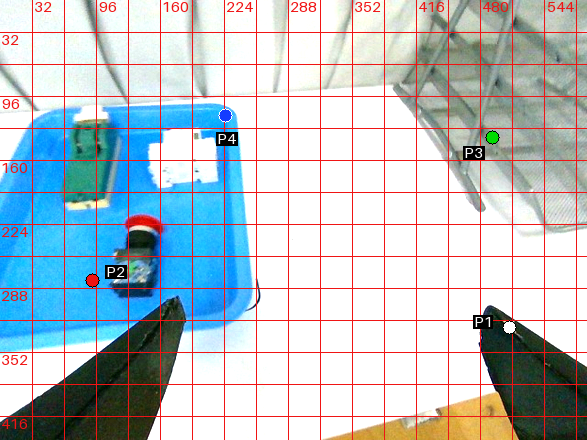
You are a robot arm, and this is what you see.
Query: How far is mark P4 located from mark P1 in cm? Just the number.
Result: 46
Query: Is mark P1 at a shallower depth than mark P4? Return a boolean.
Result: true
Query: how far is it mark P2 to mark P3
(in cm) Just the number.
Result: 47
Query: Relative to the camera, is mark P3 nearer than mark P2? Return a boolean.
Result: false
